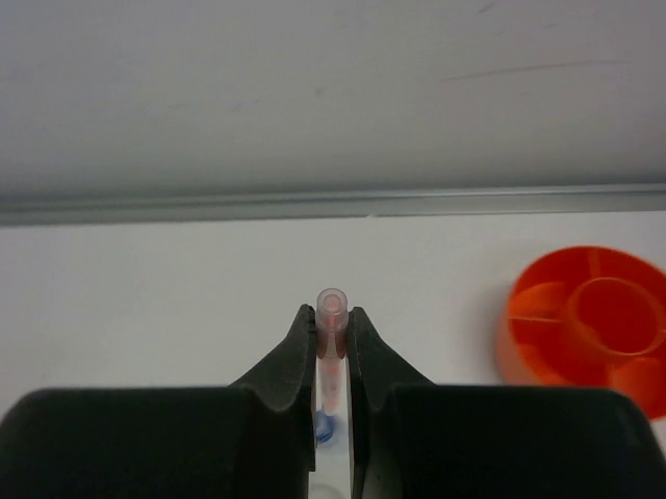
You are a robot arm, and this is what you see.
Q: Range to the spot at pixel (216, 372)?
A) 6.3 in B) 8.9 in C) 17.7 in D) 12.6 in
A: C
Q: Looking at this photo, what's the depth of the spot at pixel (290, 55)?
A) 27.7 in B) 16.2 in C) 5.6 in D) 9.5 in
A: B
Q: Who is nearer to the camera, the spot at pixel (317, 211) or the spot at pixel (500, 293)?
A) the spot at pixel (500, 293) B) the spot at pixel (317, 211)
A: A
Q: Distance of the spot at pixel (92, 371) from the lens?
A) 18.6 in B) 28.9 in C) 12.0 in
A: A
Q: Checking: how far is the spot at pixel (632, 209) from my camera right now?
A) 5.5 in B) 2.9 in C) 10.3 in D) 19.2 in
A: D
